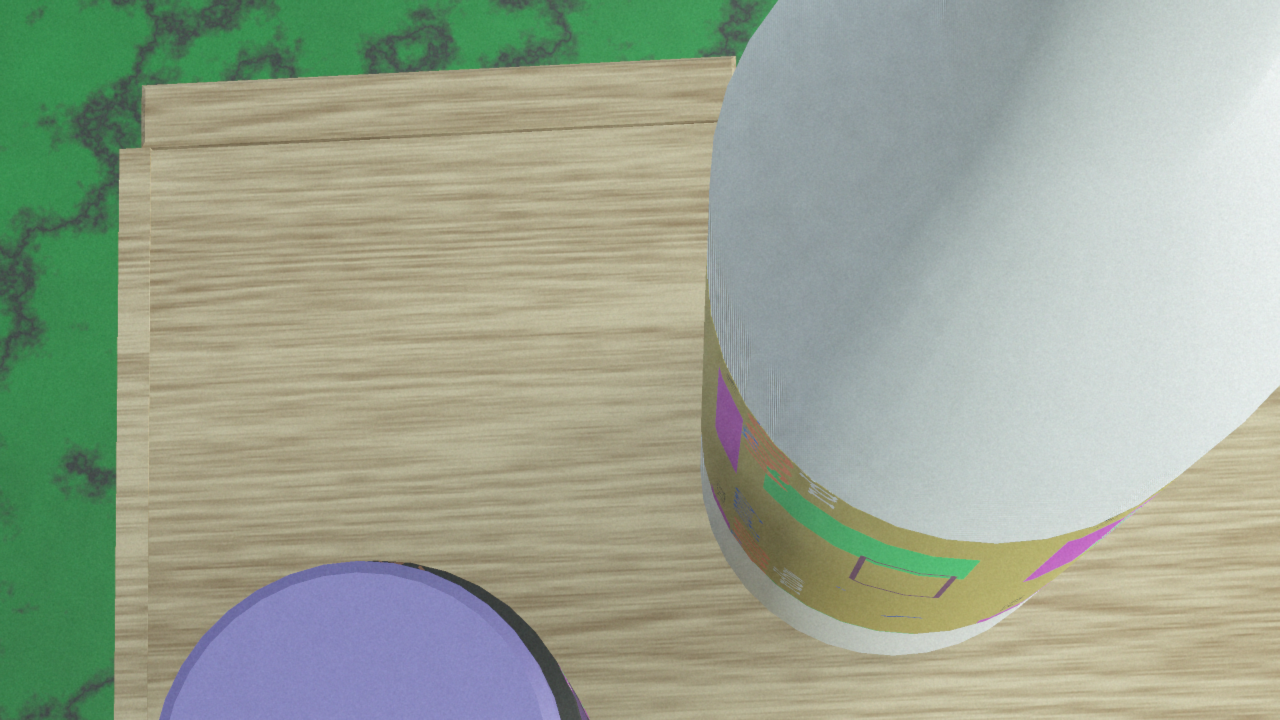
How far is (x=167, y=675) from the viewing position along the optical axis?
1.448 feet

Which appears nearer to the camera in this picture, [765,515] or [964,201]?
[964,201]

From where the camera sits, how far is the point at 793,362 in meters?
0.258

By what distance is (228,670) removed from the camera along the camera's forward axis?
32.3 centimetres

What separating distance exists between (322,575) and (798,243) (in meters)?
0.111

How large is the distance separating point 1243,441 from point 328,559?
0.611ft

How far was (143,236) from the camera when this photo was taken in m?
0.462

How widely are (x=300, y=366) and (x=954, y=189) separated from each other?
0.254m

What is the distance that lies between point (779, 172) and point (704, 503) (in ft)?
0.665

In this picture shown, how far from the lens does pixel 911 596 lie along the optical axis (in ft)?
1.151

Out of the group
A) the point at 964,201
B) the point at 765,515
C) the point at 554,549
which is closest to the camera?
the point at 964,201

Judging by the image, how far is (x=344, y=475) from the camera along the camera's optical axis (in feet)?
1.476

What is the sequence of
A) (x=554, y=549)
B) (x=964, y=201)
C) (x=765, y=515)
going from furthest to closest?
(x=554, y=549) > (x=765, y=515) > (x=964, y=201)

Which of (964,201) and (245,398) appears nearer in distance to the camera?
(964,201)

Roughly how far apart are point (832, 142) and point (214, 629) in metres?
0.136

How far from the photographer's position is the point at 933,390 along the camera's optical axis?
24.6 centimetres

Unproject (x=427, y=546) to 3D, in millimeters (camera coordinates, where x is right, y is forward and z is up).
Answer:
(-43, 446, -38)

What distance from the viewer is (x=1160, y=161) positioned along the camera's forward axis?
8.24 inches

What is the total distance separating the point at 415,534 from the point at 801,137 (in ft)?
0.721

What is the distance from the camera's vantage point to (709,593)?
44.3 cm

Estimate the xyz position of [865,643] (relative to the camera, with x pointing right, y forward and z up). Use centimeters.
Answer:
(4.3, 42.3, -5.4)

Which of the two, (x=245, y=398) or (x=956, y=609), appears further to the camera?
(x=245, y=398)

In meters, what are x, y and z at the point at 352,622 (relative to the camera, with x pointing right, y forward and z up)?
(-0.042, 0.324, -0.038)
